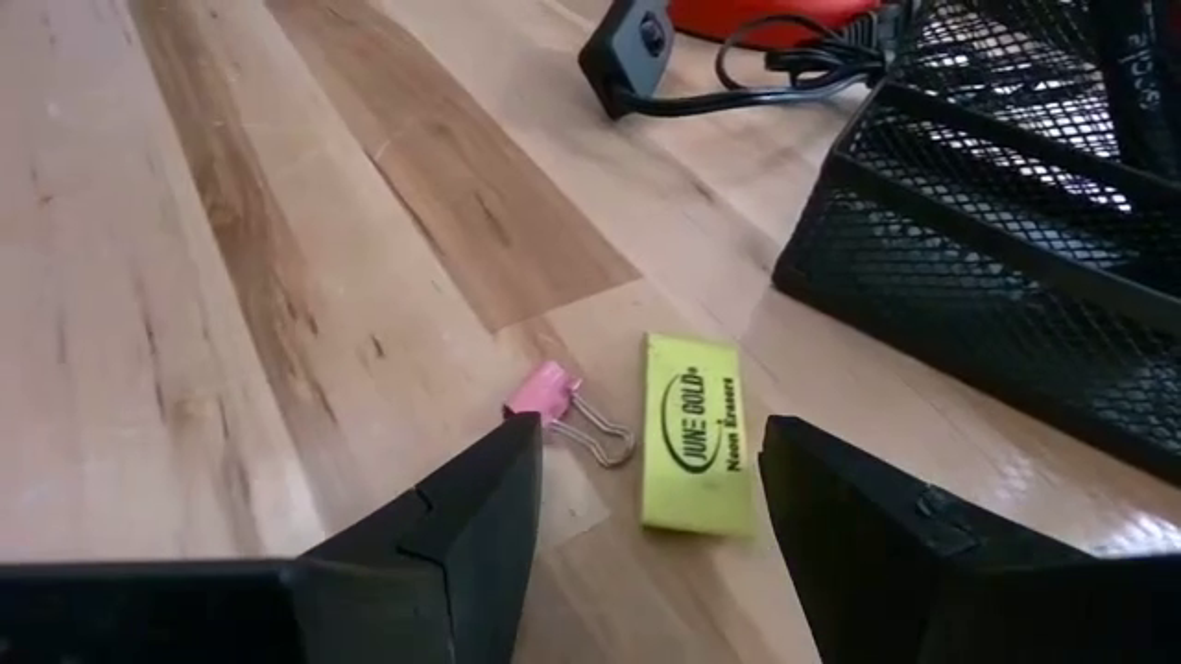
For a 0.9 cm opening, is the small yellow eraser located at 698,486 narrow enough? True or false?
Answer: False
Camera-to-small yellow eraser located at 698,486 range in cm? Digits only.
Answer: 10.8
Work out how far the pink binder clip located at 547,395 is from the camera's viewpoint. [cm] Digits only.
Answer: 12.3
